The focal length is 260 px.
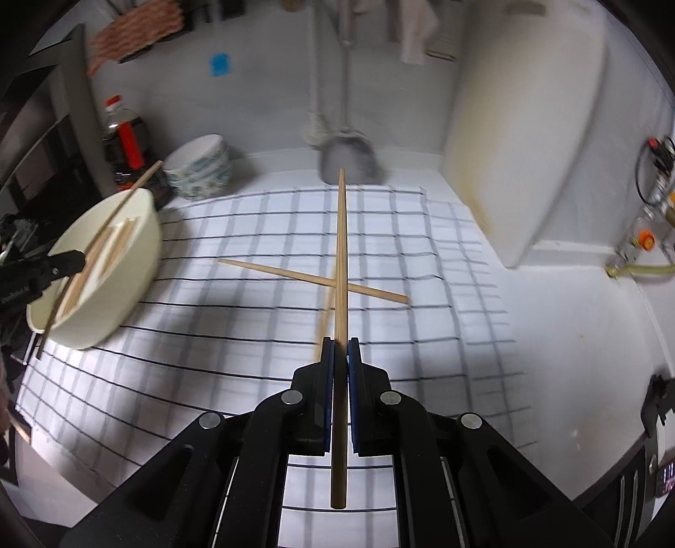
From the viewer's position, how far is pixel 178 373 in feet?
0.716

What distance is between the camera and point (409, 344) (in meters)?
0.240

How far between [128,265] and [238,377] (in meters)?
0.187

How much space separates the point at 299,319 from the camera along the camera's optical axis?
0.260 m

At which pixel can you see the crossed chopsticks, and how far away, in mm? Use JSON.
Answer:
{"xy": [312, 278], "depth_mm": 290}

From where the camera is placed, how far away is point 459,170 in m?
0.384

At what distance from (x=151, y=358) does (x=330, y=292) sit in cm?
21.9

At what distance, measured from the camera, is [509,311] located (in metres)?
0.260

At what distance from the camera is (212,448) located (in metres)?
0.052

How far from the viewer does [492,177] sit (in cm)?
29.7

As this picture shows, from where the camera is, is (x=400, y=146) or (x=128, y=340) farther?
(x=400, y=146)

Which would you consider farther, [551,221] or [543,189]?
[551,221]

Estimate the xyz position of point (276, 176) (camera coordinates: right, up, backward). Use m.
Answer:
(-0.117, 0.209, -0.449)

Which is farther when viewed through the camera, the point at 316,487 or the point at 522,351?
the point at 522,351

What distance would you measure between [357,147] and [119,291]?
38.4cm

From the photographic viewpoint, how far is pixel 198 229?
34.8cm

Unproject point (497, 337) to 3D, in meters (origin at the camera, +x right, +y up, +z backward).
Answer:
(0.171, -0.054, -0.240)

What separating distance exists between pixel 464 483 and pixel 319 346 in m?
0.202
